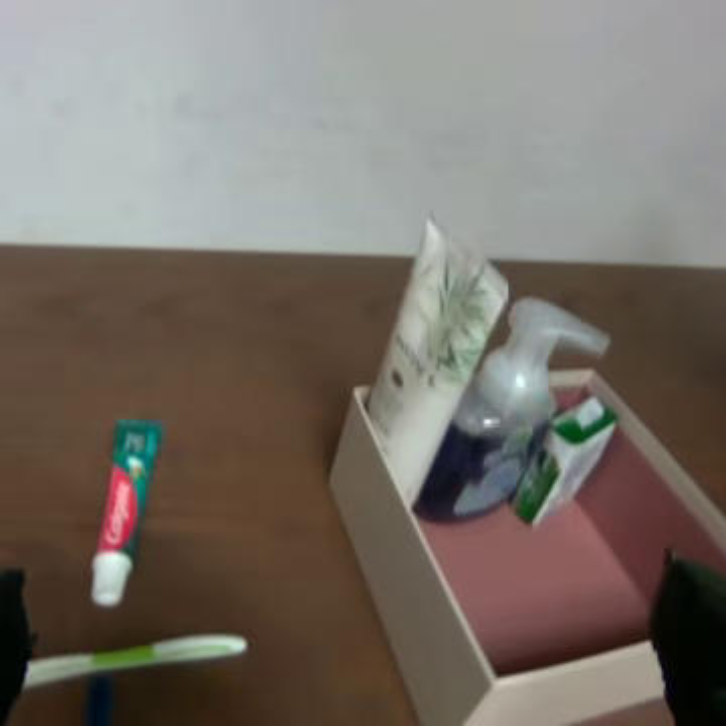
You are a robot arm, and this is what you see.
From the camera's view, is it untrue that the bottle located at (505, 414) is not to the right of the toothpaste tube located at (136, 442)? Format: JSON
Answer:
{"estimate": "yes"}
Which way would a fan aimed from the toothpaste tube at the bottle located at (505, 414) push the air, left or right as seen by the camera? Format: JSON
Answer:
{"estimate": "right"}
